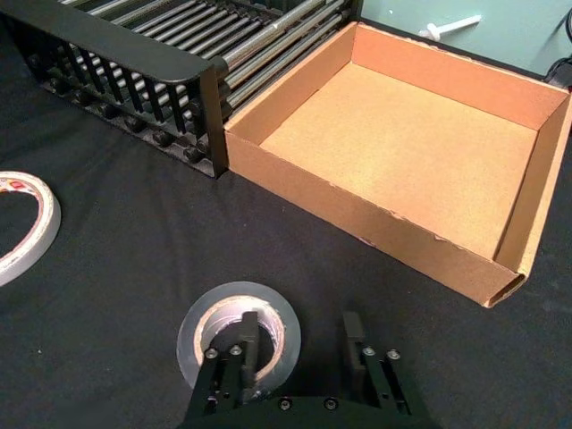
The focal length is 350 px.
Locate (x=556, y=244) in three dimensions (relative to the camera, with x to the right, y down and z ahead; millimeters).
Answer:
(180, 17, 234)

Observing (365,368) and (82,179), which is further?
(82,179)

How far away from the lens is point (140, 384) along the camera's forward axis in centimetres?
17.6

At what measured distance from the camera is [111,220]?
0.778ft

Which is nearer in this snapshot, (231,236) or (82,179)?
(231,236)

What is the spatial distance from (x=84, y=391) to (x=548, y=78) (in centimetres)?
40.2

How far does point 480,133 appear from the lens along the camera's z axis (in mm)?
302

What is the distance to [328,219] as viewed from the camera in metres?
0.238

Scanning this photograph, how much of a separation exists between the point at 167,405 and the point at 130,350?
36 millimetres

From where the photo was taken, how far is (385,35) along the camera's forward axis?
0.329 m

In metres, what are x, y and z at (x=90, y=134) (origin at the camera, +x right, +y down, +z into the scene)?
(-0.164, -0.071, 0.290)

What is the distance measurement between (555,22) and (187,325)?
0.430 m

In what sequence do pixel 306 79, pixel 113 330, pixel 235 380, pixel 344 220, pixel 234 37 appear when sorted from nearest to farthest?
1. pixel 235 380
2. pixel 113 330
3. pixel 344 220
4. pixel 306 79
5. pixel 234 37

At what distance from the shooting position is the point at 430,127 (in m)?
0.305

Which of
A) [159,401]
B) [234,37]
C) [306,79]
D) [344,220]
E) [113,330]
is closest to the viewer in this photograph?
[159,401]

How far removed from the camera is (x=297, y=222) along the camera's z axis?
0.786 ft

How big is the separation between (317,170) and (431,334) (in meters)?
0.139

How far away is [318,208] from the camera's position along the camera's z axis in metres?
0.236

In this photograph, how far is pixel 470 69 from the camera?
30.6 centimetres

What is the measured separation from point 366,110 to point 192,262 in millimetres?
206

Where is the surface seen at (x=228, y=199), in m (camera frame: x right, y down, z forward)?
(-0.043, -0.014, 0.250)

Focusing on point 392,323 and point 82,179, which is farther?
point 82,179

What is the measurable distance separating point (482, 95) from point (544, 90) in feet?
0.152
